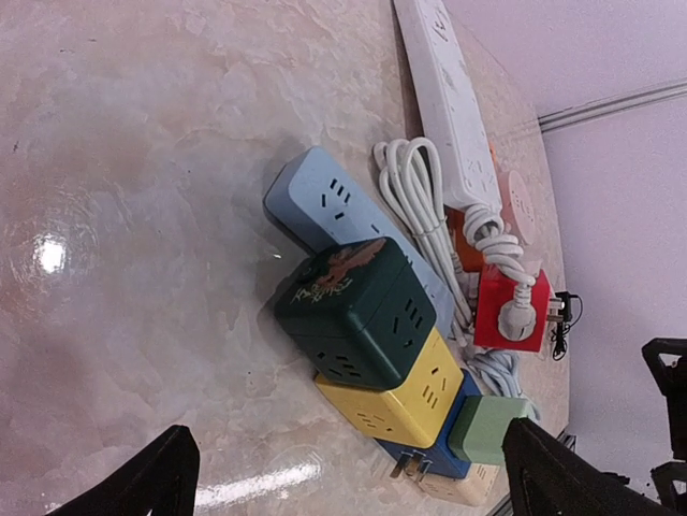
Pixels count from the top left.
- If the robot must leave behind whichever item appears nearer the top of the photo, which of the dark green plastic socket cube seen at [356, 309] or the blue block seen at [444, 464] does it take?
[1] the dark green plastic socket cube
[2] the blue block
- 2
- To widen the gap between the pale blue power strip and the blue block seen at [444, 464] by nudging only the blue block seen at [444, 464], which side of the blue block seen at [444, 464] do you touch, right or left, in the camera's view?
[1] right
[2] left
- 2
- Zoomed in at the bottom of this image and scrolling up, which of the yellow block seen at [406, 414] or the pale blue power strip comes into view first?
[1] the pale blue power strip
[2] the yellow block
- 2
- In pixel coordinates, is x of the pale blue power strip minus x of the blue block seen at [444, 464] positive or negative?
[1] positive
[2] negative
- 2
